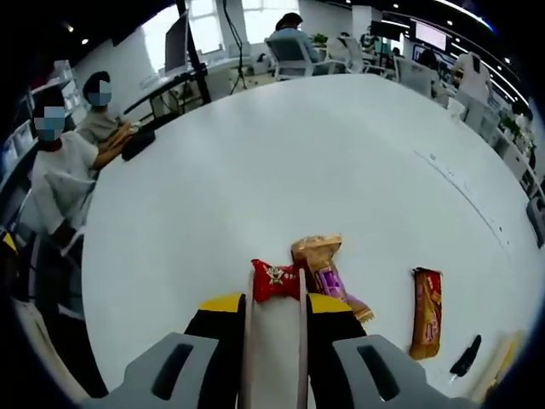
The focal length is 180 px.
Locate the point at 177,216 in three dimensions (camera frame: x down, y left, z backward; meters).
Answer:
(0.006, 0.115, -0.194)

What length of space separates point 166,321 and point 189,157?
0.226 meters

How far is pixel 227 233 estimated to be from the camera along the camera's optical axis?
193mm

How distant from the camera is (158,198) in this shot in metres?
0.202

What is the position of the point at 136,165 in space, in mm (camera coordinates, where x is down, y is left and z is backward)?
(-75, 225, -227)

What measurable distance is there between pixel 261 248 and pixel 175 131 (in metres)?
0.270

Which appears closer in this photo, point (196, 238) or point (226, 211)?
point (196, 238)

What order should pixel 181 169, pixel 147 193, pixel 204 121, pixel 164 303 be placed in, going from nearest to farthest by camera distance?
pixel 164 303 → pixel 147 193 → pixel 181 169 → pixel 204 121

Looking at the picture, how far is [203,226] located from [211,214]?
18 millimetres

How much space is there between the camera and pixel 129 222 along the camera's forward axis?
0.584 feet

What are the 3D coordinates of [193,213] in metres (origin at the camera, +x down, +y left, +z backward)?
(0.002, 0.095, -0.200)

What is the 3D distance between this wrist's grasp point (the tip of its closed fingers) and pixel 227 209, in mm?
120

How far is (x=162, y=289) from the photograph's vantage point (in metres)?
0.148

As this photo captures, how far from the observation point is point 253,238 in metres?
0.195

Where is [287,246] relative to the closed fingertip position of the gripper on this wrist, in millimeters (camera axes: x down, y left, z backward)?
(-17, -3, -66)

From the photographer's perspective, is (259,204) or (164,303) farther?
(259,204)

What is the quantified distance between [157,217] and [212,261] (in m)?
0.092

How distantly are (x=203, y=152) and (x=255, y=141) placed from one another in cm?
8.8

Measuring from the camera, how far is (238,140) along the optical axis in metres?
0.280

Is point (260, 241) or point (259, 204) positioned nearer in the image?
point (260, 241)

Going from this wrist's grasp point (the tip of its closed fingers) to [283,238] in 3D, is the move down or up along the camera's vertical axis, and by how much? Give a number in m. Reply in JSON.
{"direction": "up", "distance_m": 0.026}

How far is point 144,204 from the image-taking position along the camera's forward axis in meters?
0.194

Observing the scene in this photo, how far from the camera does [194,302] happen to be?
0.487 feet

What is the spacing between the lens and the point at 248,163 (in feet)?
0.831

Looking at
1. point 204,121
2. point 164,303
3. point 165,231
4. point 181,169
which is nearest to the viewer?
point 164,303

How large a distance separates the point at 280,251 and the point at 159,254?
0.134 m
